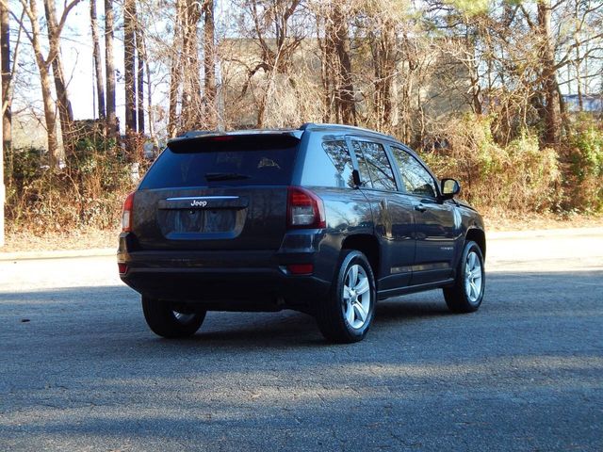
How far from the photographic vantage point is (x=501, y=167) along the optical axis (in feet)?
90.5

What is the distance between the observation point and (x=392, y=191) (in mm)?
8414

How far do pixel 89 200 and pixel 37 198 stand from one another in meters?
1.56

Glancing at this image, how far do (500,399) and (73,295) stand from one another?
7990 mm

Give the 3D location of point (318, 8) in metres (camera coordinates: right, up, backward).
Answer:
(0.49, 6.19, -25.17)

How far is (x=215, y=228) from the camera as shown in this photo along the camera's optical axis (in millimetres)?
7129

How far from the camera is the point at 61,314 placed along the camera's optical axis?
10188 mm

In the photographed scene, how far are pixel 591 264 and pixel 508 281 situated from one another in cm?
307

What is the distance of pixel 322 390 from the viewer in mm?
5742

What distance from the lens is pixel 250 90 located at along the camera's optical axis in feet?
82.4

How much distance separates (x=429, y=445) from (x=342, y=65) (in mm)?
22526

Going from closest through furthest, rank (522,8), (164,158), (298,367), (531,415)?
(531,415) → (298,367) → (164,158) → (522,8)

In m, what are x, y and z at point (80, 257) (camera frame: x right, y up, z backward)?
(-5.07, -0.72, -20.38)

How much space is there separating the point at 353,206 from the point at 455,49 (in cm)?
2129

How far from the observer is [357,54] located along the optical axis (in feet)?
88.7

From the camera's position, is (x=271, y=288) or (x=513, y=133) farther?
(x=513, y=133)

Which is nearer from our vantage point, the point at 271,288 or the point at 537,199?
the point at 271,288

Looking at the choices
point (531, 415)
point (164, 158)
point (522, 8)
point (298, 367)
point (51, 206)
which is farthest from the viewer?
point (522, 8)

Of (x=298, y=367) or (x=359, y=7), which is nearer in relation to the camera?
(x=298, y=367)

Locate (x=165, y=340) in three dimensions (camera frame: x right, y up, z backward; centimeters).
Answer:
(-123, -104, -805)

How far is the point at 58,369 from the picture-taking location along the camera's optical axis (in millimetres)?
6680

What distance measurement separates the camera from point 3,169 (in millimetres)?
25125

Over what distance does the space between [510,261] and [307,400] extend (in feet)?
37.0
